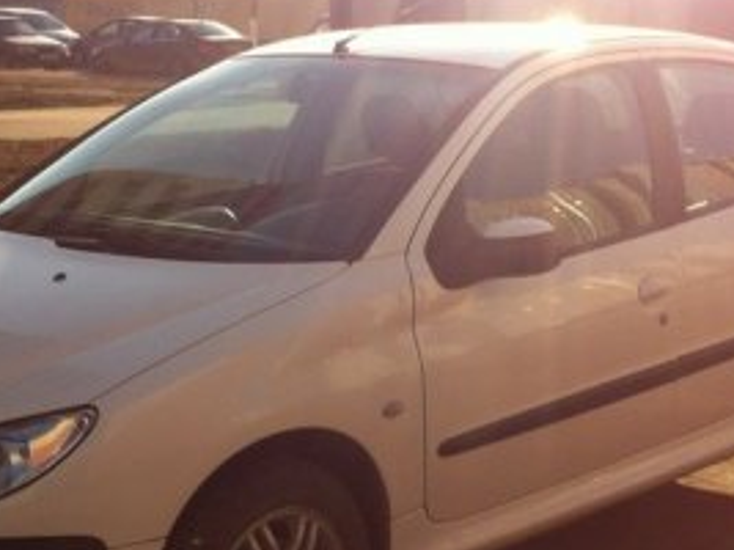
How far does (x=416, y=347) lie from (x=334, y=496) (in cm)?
43

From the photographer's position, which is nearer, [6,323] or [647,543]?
[6,323]

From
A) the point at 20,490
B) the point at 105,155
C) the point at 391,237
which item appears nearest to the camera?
the point at 20,490

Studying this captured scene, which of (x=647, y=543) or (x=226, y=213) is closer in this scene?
(x=226, y=213)

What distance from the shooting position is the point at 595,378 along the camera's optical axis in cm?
484

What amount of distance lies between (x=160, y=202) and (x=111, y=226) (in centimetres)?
17

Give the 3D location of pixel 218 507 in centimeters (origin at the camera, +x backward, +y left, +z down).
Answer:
(-391, 32, 51)

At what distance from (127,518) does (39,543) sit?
0.19m

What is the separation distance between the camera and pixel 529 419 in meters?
4.64

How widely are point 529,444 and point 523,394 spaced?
0.46 feet

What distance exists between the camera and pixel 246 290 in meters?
4.17

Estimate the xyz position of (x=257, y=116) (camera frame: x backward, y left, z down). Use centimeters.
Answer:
(-512, 31, -45)

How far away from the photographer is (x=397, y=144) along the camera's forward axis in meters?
4.74

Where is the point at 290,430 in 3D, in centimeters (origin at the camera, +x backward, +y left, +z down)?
(-402, 17, 35)

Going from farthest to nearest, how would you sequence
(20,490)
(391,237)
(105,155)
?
(105,155), (391,237), (20,490)

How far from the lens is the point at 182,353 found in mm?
3909

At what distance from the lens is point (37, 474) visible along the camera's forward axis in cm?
371

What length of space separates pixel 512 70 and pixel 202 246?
41.0 inches

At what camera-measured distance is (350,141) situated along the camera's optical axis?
486 cm

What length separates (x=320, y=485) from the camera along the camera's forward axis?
4.11m

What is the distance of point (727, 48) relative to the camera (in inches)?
230

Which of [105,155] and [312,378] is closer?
[312,378]

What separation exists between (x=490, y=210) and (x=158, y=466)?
1.30 m
